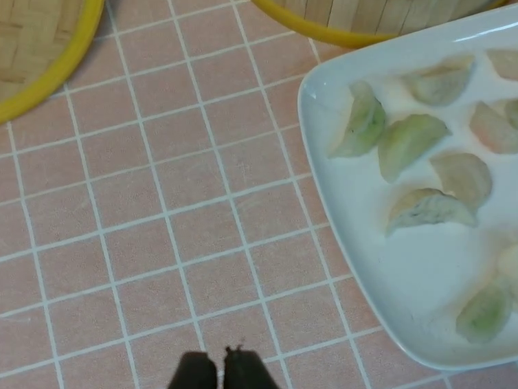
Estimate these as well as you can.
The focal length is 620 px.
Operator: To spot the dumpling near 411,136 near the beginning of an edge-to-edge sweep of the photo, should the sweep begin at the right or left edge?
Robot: Right.
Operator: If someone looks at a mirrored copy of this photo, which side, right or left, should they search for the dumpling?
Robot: Left.
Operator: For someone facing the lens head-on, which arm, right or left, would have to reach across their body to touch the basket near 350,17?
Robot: Right.
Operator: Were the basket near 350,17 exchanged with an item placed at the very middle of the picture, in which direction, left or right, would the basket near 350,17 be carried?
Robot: Left.
